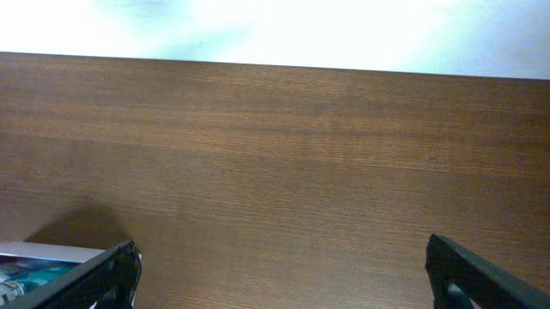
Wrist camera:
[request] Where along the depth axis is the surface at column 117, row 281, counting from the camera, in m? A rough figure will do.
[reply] 0.08 metres
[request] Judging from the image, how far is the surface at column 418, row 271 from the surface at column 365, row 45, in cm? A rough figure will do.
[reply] 31 centimetres
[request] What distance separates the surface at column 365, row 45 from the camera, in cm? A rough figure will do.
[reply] 38 centimetres
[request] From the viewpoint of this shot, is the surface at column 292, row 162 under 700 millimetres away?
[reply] yes
